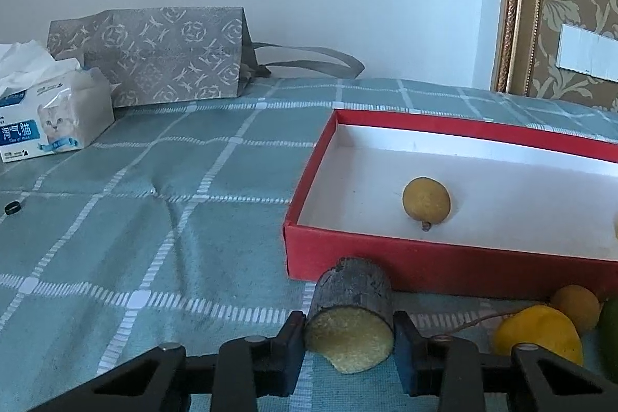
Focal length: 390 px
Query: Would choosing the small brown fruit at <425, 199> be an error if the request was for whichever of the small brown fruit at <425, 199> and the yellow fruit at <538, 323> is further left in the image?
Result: No
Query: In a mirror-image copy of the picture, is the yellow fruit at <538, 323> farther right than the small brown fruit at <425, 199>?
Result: No
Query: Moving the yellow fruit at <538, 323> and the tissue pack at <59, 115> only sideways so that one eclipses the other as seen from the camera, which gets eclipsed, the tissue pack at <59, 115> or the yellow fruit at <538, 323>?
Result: The tissue pack
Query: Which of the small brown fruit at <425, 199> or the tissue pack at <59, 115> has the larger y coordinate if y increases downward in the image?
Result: The small brown fruit
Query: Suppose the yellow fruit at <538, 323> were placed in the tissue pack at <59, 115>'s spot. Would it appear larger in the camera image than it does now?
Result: No
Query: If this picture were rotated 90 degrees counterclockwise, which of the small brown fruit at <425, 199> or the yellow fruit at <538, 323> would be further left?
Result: The small brown fruit
